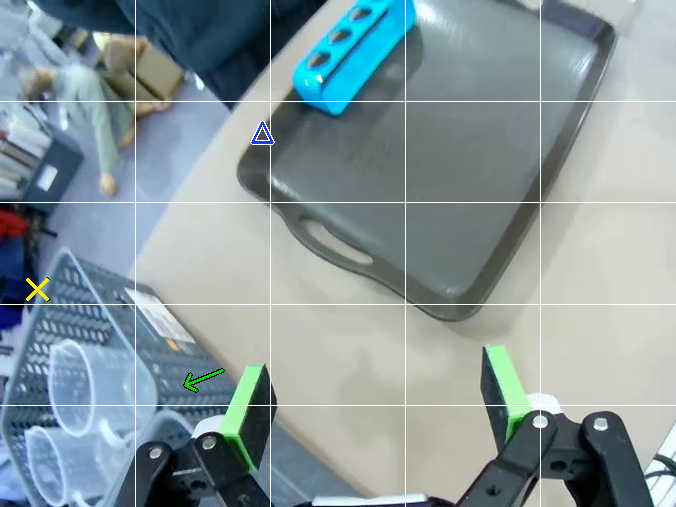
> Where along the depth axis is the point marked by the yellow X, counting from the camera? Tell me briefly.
Estimated at 2057 mm.
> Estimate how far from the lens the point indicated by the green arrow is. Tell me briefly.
It's roughly 290 mm from the lens.
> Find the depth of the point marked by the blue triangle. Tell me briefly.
393 mm from the camera.
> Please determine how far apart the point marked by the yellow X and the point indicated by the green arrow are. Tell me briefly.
My estimate is 2648 mm.
